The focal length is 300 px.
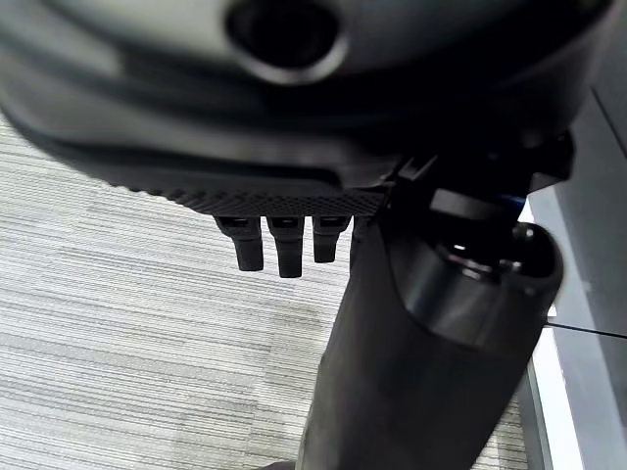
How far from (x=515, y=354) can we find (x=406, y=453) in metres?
0.04

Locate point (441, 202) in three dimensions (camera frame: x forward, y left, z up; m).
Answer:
(0.064, -0.024, 0.010)

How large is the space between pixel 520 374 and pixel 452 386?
0.01 meters

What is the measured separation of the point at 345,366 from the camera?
0.09m

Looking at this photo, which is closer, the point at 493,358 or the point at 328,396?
the point at 493,358

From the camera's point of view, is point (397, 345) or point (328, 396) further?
point (328, 396)

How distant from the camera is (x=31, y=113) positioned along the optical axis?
51 mm

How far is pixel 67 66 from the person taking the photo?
1.77 inches

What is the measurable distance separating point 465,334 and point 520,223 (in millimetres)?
30

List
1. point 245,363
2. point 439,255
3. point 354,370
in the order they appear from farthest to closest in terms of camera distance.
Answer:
point 245,363
point 354,370
point 439,255

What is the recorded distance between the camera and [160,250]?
59.0 centimetres

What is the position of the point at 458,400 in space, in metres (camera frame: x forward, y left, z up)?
(0.069, -0.030, -0.036)

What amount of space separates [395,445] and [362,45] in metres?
0.09

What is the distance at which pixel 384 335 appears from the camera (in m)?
0.07

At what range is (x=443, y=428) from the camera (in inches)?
2.86

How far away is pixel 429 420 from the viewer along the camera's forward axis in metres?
0.07

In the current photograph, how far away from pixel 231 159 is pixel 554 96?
61 mm

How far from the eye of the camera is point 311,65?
0.05 metres

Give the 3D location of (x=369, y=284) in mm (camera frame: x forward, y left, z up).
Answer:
(76, -11, -10)

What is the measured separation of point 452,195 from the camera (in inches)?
2.45

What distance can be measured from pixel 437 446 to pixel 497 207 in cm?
6.1

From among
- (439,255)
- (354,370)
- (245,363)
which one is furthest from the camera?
(245,363)
